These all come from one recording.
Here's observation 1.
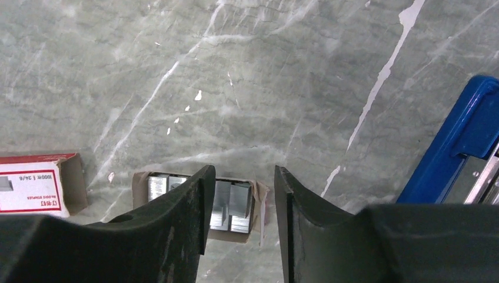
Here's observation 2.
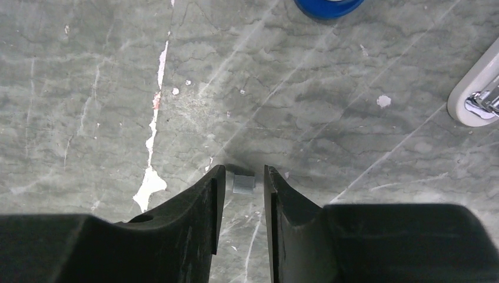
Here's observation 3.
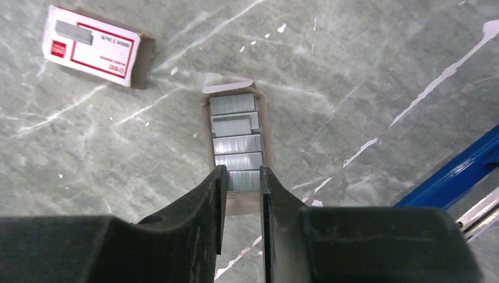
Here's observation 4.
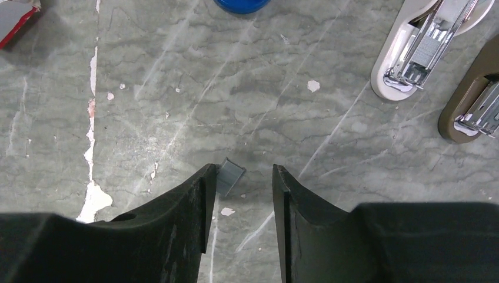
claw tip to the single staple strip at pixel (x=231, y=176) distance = 1.3 cm
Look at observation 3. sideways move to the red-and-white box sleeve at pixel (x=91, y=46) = 10.6 cm to the left
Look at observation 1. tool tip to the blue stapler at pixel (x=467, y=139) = 13.2 cm
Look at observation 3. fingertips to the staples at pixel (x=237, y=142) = 3.9 cm
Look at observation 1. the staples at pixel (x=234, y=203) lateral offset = 0.7 cm to the left
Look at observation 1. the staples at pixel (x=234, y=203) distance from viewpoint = 16.5 cm
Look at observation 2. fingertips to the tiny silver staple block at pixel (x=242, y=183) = 1.4 cm
